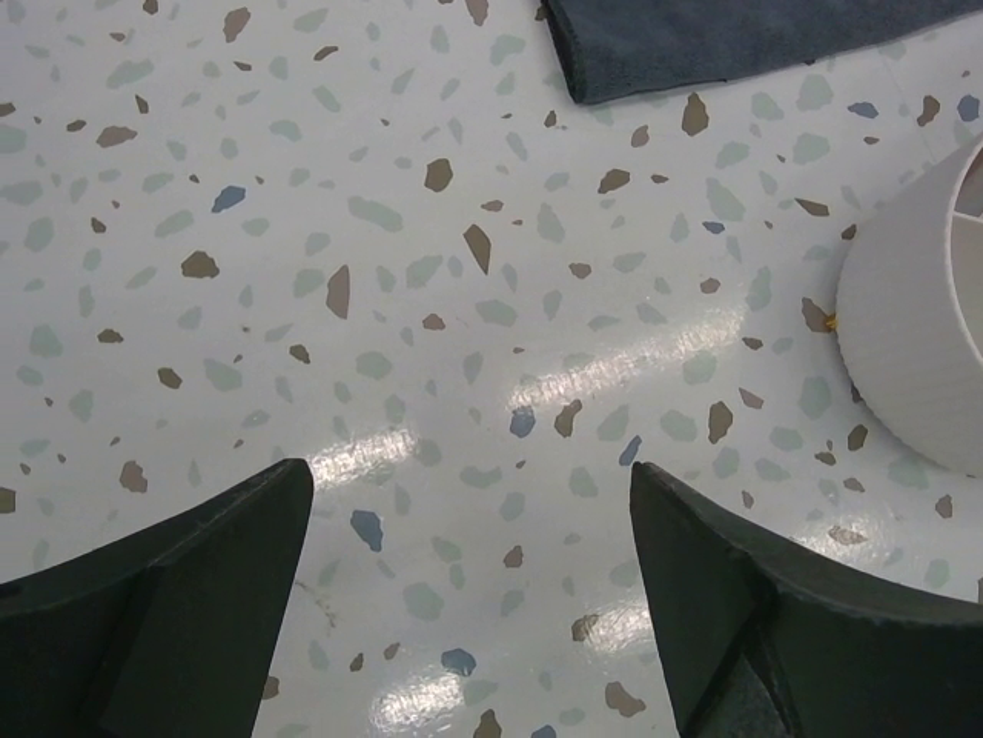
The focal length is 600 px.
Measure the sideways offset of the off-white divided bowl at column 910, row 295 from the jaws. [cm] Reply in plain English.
The horizontal offset in the image from the tool tip to the off-white divided bowl at column 910, row 295 is 16 centimeters to the right.

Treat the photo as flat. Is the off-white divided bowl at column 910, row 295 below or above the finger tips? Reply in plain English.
In the photo, the off-white divided bowl at column 910, row 295 is above the finger tips.

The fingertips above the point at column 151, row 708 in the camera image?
Yes.

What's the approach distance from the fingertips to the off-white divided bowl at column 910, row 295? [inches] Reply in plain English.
The forward distance from the fingertips along the gripper's axis to the off-white divided bowl at column 910, row 295 is 3 inches.

